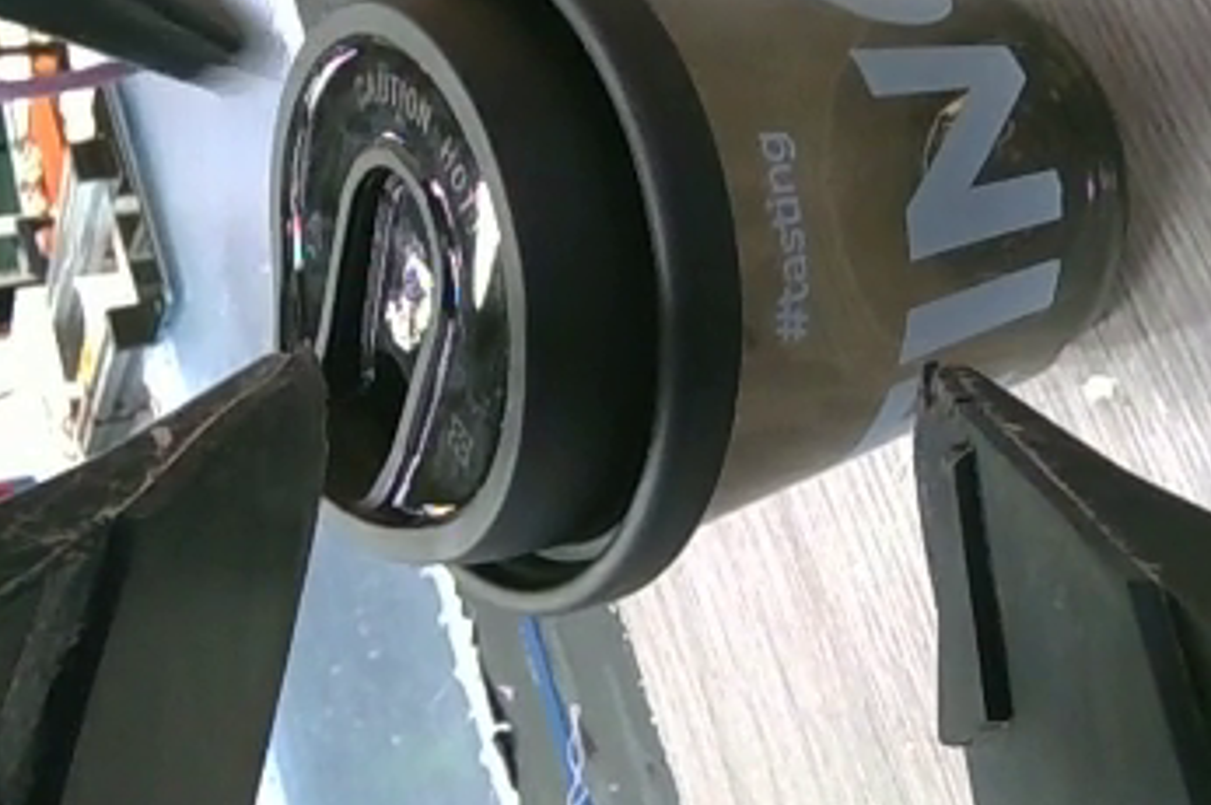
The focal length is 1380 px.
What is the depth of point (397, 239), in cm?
17.3
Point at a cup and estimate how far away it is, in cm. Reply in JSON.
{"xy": [642, 232], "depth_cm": 14.8}
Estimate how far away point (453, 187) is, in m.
0.155
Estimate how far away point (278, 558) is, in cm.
13.2
